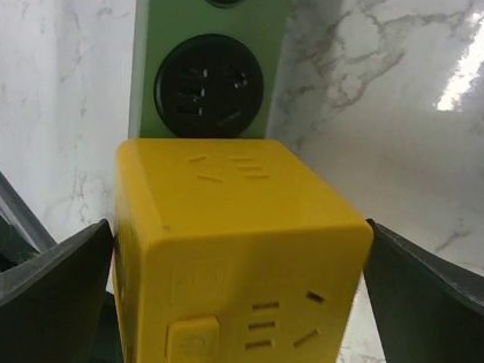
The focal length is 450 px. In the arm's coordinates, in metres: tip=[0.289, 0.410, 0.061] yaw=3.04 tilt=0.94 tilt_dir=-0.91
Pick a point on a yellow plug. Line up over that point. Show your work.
Yellow plug: pixel (236, 272)
Spot straight below the gripper: (235, 233)
Error right in the image ≈ 0.031 m
Error up in the image ≈ 0.008 m, ignoring height (the point only appears below the landing spot because of the viewpoint)
Image right, in the arm's axes = (cos(yaw), sin(yaw)) = (cos(3.04), sin(3.04)) = (-0.995, 0.101)
Image up, in the arm's axes = (-sin(yaw), cos(yaw)) = (-0.101, -0.995)
Move = error right × image right + error up × image up = 0.031 × (-0.995, 0.101) + 0.008 × (-0.101, -0.995) = (-0.032, -0.005) m
Target = tip + move = (0.289, 0.410) + (-0.032, -0.005) = (0.257, 0.405) m
Distance to move = √((-0.032)² + (-0.005)²) = 0.032 m
Lined up already (within 0.02 m)? 0.032 ≥ 0.02, so no
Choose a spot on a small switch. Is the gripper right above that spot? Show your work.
Small switch: pixel (193, 337)
Spot straight below the gripper: (235, 233)
Error right in the image ≈ 0.024 m, ignoring height (the point only appears left of the landing spot because of the viewpoint)
Error up in the image ≈ -0.008 m
Image right, in the arm's axes = (cos(yaw), sin(yaw)) = (cos(3.04), sin(3.04)) = (-0.995, 0.101)
Image up, in the arm's axes = (-sin(yaw), cos(yaw)) = (-0.101, -0.995)
Move = error right × image right + error up × image up = 0.024 × (-0.995, 0.101) + (-0.008) × (-0.101, -0.995) = (-0.023, 0.010) m
Target = tip + move = (0.289, 0.410) + (-0.023, 0.010) = (0.266, 0.420) m
Distance to move = √((-0.023)² + 0.010²) = 0.025 m
Lined up (within 0.02 m)? 0.025 ≥ 0.02, so no
